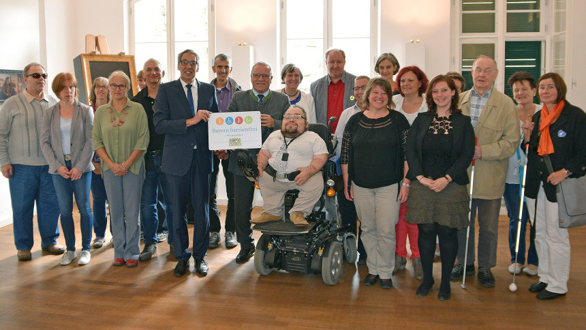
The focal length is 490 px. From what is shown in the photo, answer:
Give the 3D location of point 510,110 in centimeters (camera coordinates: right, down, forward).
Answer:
(161, -40, 364)

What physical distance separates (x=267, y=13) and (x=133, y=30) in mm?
2368

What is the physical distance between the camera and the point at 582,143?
132 inches

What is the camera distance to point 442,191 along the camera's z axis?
11.2ft

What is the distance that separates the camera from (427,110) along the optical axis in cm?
358

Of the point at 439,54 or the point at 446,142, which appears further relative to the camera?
the point at 439,54

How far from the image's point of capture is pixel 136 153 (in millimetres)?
4168

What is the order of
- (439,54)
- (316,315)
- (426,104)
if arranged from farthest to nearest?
(439,54) > (426,104) > (316,315)

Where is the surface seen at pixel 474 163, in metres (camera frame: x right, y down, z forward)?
(1.36, -0.01, 3.69)

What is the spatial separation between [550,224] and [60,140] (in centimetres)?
408

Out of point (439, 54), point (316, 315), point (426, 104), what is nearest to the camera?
point (316, 315)

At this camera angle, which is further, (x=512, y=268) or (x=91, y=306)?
(x=512, y=268)

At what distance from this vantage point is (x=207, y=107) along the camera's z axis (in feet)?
13.6

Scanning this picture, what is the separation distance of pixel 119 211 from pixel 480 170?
2983 mm

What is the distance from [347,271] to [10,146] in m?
3.28

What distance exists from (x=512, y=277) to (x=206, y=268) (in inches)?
98.1

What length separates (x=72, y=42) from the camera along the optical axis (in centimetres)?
794

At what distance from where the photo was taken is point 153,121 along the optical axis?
4039 mm

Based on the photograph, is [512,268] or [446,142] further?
[512,268]

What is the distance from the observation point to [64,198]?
14.8ft

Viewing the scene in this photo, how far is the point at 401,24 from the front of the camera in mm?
7473

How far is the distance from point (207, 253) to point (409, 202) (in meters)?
2.12

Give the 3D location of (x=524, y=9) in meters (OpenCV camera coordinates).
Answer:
(3.55, -2.38, 7.54)
